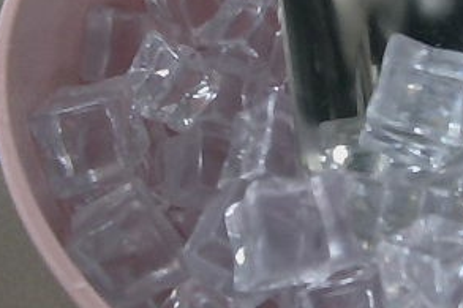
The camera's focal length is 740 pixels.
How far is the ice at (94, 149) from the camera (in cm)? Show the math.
True size ≈ 2.8 cm
Edge pixels: (72, 85), (107, 185)
Apparent size = √((107 - 72)² + (185 - 85)²) = 106 px
Depth = focal length × true size / apparent size = 740 × 2.8 / 106 = 19.5 cm
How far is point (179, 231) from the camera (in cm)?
19.0
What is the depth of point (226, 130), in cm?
20.1
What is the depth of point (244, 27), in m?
0.223
